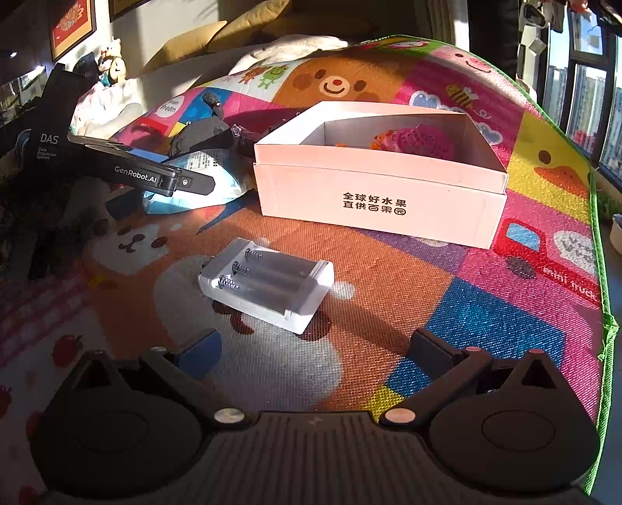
Give a pixel on the white battery holder, and its distance along the optical axis in millimeters.
[268, 288], 171 mm
Using depth, how far is the point at [341, 338] from the colourful cartoon play mat located at [486, 311] in millimeters? Number only.
97
Compare the depth of the point at [376, 32] and the point at [132, 356]; which is closer to the camera?
point at [132, 356]
